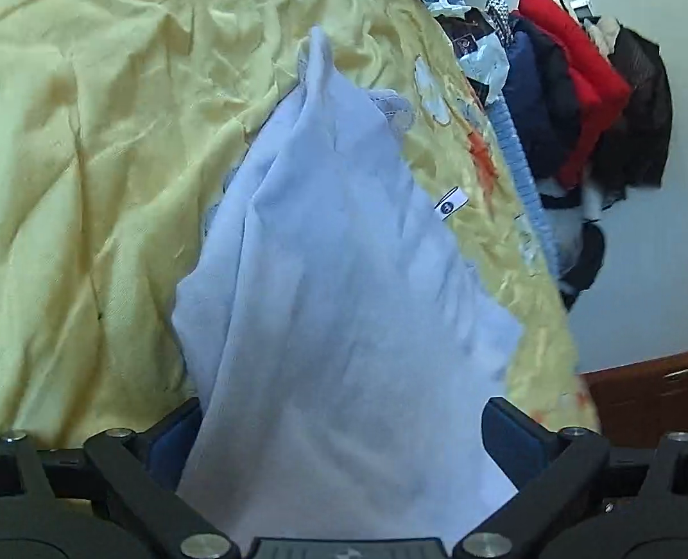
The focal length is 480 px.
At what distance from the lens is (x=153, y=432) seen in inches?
4.21

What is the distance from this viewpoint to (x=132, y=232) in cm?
12.8

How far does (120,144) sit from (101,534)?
0.108m

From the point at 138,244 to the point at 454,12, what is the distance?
68.6cm

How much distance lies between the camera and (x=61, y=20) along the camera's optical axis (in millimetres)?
108

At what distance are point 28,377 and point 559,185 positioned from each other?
1789mm

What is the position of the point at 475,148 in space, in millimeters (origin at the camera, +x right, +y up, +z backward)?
(148, 148, -515)

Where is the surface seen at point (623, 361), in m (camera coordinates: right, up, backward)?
(1.363, -0.391, -2.040)

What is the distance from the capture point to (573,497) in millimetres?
70

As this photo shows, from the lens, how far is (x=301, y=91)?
21.5 centimetres

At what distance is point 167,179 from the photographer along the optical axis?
0.143 meters

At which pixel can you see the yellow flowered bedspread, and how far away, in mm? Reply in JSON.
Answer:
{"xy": [0, 152], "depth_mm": 92}

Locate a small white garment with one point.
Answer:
[340, 280]

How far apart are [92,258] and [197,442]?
0.058 m

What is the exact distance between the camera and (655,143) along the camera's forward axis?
4.970 ft

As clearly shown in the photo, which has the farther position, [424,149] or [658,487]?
[424,149]

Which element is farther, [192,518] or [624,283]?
[624,283]

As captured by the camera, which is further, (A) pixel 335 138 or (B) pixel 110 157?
(A) pixel 335 138

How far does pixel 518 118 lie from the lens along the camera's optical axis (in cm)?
135.7
